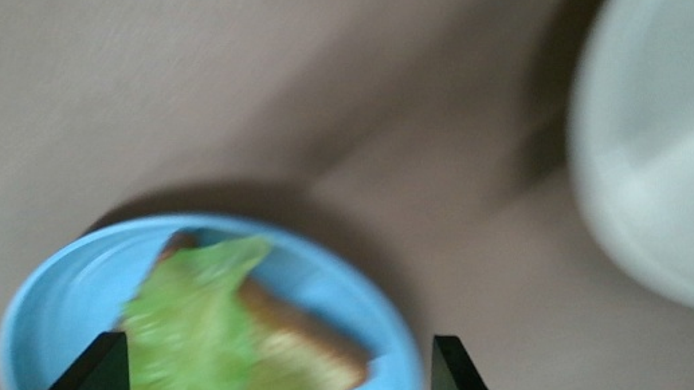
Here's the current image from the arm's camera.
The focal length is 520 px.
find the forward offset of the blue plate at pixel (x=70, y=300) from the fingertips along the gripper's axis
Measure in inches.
3.2 inches more.
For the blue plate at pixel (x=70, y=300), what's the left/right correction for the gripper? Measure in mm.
107 millimeters left, roughly.
